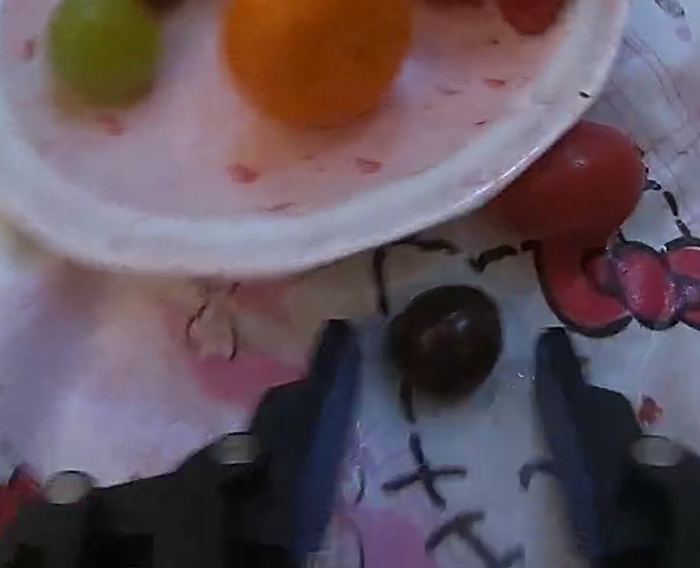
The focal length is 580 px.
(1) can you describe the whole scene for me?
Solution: a dark gripper is reaching in from the bottom of the view with its jaws open around a small, dark, shiny round item. above it is a pale plate holding an orange fruit, a green one and some red and dark bits, with a red tomato-like item by the rim. everything sits on a whitish printed cloth or cover with pink patches, black lines and a red bow.
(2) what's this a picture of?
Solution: a close-up of a robot gripper around a small dark round item, next to a plate of colorful fruit on a printed surface.
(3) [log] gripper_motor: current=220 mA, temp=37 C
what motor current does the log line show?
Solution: 220 mA
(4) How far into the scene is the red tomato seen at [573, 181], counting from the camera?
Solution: 4.5 inches.
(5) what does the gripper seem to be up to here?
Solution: picking up a small dark round item
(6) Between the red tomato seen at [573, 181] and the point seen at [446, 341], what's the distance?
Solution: 1.7 inches.
